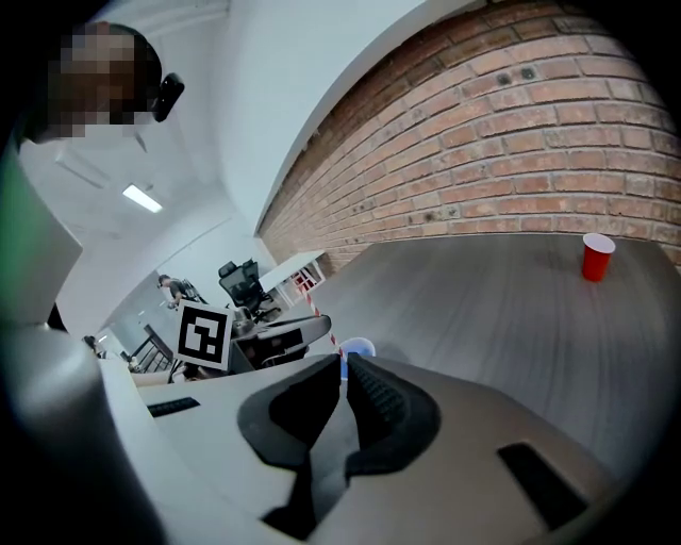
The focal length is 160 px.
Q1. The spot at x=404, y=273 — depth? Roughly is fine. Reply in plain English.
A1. Somewhere near 51 centimeters.

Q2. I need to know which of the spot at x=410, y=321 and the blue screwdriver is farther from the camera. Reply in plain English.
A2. I don't see any blue screwdriver in this image.

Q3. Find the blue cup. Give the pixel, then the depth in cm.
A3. x=358, y=348, 26 centimeters

